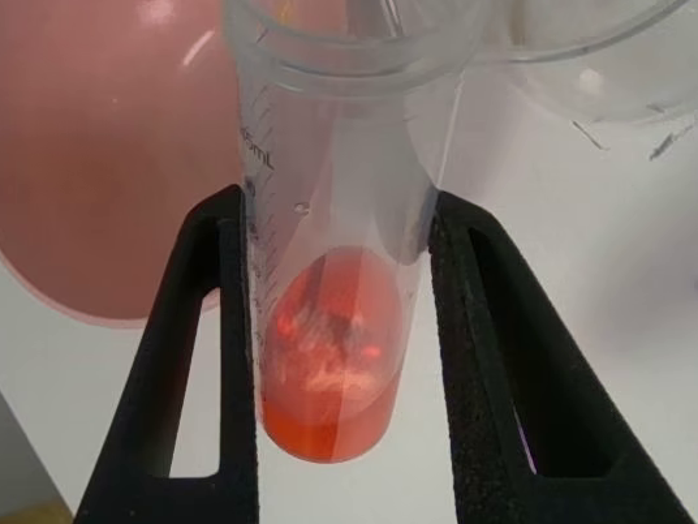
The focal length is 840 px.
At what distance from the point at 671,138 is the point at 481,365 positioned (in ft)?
0.618

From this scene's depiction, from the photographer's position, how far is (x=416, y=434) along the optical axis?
291mm

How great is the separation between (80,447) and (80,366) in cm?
3.5

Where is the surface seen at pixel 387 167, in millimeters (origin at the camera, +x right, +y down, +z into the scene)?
(5, -12, 109)

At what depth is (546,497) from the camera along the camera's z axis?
78mm

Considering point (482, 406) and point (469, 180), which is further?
point (469, 180)

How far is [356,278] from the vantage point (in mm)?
121

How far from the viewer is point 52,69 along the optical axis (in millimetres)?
300

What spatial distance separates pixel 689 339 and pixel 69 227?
205 mm

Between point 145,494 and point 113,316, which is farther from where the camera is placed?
point 113,316

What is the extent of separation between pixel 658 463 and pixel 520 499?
0.200 meters

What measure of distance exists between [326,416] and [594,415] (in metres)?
0.061

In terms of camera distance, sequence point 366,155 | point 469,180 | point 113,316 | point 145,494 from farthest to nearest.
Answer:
point 469,180
point 113,316
point 366,155
point 145,494

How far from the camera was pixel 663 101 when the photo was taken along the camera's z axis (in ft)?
0.850

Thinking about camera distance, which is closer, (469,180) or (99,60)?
(469,180)

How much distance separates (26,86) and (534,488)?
0.267m

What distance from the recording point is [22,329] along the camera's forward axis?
1.208ft

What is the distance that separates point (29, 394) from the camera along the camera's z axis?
1.202 feet

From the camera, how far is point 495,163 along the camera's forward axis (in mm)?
280

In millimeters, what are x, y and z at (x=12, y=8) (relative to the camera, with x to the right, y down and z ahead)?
(-118, -89, 283)

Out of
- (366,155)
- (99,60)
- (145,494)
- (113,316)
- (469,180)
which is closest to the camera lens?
(145,494)

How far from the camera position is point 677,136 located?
0.258 metres

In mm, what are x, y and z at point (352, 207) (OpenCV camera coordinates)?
(0, -7, 112)
